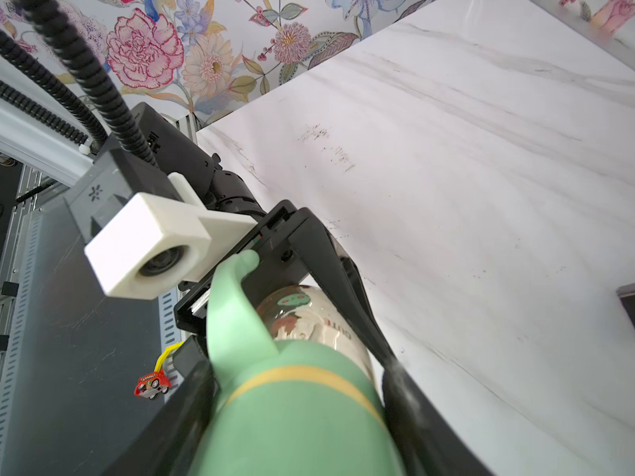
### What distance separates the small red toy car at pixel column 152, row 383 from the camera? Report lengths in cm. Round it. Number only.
39

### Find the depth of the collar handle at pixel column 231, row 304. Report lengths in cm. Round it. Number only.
9

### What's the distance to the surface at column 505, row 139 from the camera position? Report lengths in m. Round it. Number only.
0.43

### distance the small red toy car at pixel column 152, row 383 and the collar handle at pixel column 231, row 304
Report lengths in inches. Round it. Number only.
16

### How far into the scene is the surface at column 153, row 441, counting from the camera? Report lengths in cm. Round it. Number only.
6

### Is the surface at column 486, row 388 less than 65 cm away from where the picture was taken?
yes

